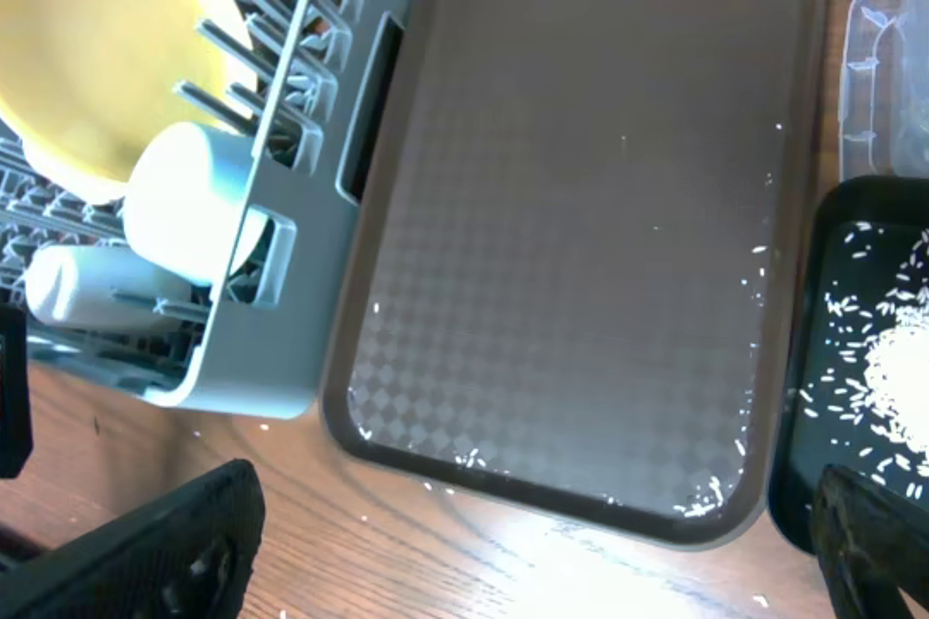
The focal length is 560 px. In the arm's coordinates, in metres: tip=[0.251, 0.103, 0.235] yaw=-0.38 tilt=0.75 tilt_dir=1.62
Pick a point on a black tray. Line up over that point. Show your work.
Black tray: at (845, 430)
Going straight down, the gripper lands at: (686, 464)
Error right in the image: about 0.081 m
Error up in the image: about 0.018 m
Image right, in the arm's axes = (cos(yaw), sin(yaw)) = (cos(-0.38), sin(-0.38)) = (0.929, -0.371)
Image up, in the arm's axes = (-sin(yaw), cos(yaw)) = (0.371, 0.929)
Move = error right * image right + error up * image up = 0.081 * (0.929, -0.371) + 0.018 * (0.371, 0.929) = (0.082, -0.013) m
Goal = tip + move = (0.251, 0.103) + (0.082, -0.013) = (0.333, 0.090) m
Length of the move = sqrt(0.082^2 + (-0.013)^2) = 0.083 m
Lined up before the move (within 0.02 m)? 0.083 >= 0.02, so no
